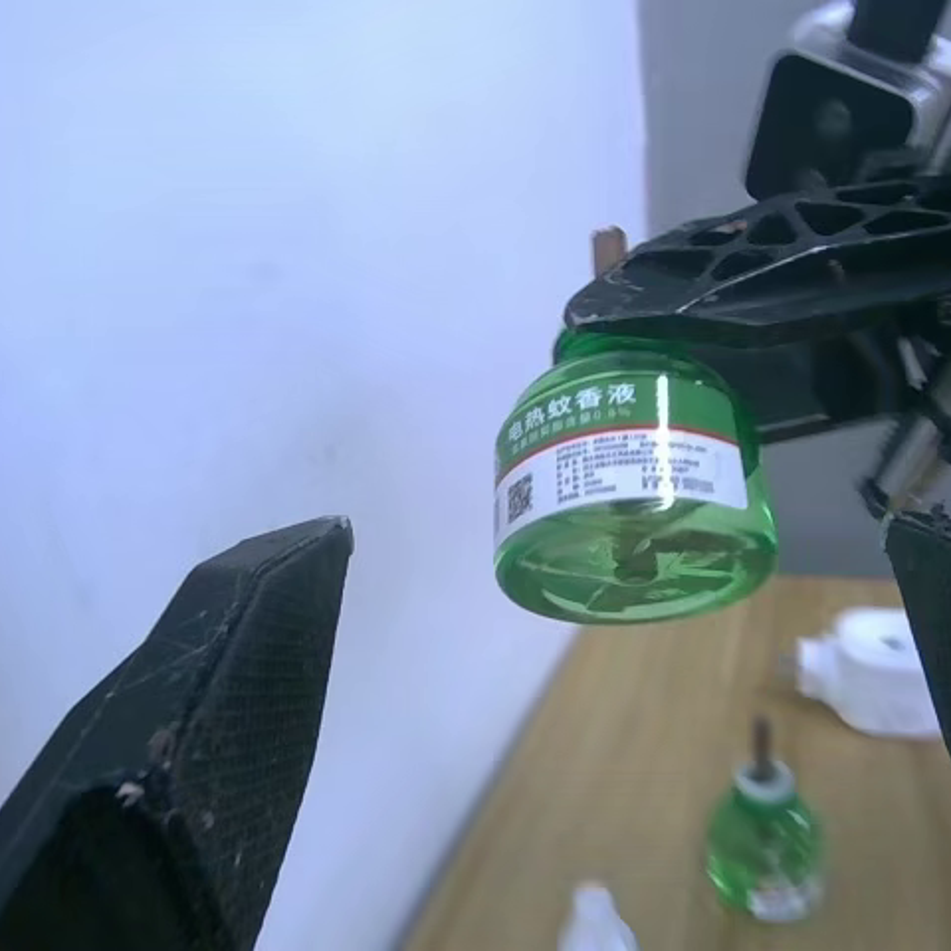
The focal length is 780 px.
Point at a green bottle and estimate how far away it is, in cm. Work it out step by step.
Location: (633, 516)
Edge pixels: (496, 477), (761, 477)
Size in pixels = 761 - 496 = 265 px
True size ≈ 3.7 cm
Distance = focal length * true size / size in pixels = 780 * 3.7 / 265 = 10.9 cm
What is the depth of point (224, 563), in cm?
8.2
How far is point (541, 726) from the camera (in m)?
0.432
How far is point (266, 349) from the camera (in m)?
0.236
